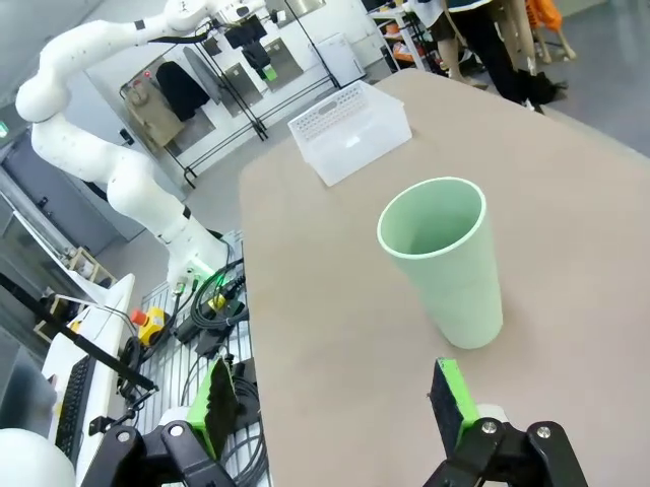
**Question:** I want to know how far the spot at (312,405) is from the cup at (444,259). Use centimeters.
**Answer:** 24.4 centimeters

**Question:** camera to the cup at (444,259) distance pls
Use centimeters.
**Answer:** 24.4 centimeters

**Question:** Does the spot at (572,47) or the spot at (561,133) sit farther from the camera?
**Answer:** the spot at (572,47)

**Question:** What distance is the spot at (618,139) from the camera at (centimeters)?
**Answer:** 141.1 centimeters

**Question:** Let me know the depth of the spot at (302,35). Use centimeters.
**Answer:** 342.1 centimeters

